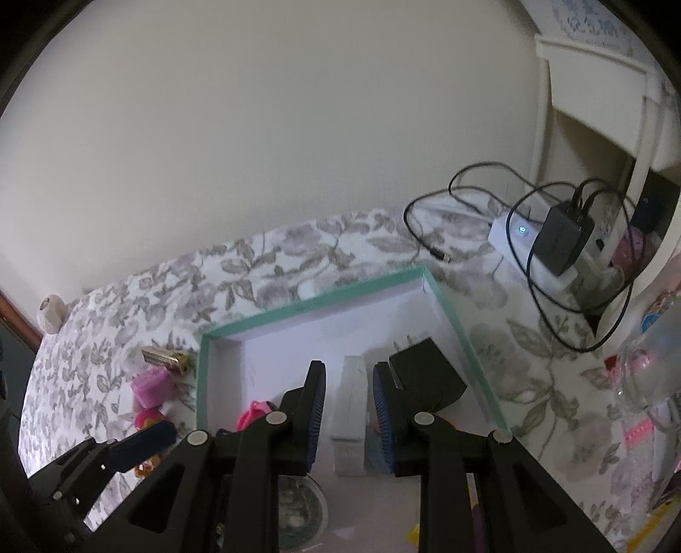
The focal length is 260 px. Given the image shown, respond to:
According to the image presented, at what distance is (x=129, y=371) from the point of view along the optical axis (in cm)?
26.0

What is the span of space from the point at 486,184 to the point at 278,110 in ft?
1.120

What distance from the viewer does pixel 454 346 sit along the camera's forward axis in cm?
20.6

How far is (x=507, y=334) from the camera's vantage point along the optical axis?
208 millimetres

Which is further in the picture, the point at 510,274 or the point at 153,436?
the point at 510,274

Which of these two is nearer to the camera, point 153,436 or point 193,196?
point 153,436

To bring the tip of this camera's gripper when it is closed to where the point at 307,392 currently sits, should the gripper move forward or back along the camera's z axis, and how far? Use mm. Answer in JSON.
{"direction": "back", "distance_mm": 33}

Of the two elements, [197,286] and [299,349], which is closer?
[299,349]

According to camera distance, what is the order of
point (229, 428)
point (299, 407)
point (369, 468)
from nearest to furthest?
point (299, 407) → point (369, 468) → point (229, 428)

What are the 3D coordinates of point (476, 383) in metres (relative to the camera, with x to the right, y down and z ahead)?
(0.101, 0.064, 0.178)

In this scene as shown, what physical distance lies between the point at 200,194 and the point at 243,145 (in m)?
0.110

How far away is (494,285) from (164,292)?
0.450 meters

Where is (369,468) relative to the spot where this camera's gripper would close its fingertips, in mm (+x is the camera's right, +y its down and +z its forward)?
(17, 86, 33)

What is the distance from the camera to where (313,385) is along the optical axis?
10.0 centimetres

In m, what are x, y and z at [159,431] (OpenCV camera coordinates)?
(-0.118, 0.084, 0.119)

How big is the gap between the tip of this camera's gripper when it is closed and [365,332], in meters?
0.109

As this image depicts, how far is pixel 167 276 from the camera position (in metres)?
0.366

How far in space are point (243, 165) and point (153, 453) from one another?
1.199 feet

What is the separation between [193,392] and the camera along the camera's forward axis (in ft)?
0.755

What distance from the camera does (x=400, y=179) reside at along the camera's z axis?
36.3cm

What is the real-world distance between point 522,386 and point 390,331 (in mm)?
131

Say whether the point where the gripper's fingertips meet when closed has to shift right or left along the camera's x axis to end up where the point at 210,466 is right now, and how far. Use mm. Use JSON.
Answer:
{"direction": "left", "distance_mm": 41}

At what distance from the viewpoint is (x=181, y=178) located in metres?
0.323

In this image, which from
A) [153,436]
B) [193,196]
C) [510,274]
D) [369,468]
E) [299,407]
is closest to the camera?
[299,407]

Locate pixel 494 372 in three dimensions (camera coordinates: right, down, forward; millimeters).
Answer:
(127, 62, 191)

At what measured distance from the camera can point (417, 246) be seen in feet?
0.973
